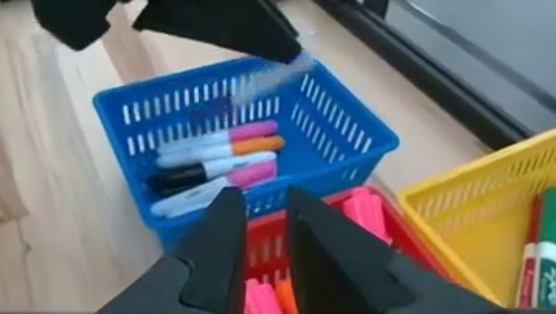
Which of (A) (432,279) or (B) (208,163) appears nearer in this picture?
(A) (432,279)

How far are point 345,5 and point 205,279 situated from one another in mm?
466

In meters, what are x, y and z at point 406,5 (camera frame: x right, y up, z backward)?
(0.596, 0.715, -2.408)

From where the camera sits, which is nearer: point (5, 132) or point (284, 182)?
point (284, 182)

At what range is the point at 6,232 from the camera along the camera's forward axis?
0.287 meters

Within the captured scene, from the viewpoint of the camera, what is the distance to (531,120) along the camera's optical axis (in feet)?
6.124

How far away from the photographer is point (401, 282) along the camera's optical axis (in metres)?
0.069

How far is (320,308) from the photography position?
0.279ft

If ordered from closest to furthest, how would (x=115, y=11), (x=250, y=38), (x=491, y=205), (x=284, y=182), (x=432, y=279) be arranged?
1. (x=432, y=279)
2. (x=250, y=38)
3. (x=284, y=182)
4. (x=491, y=205)
5. (x=115, y=11)

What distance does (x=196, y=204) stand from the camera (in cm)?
30.2

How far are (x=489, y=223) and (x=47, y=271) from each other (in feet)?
0.868

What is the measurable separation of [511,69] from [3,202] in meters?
2.139

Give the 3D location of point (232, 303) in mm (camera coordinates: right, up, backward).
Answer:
(-6, -19, -68)

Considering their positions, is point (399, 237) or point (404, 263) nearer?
point (404, 263)

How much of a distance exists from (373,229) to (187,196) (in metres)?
0.118

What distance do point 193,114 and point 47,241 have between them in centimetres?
12.4

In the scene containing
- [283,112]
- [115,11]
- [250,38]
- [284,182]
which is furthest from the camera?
[115,11]

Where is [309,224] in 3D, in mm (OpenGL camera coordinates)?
(5, -11, -89)

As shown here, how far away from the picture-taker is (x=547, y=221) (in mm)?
315

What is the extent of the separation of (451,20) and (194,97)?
225.3cm

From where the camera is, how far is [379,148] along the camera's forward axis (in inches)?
11.50

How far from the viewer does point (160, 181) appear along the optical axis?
1.055 ft

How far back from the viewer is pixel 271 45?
24.2 centimetres
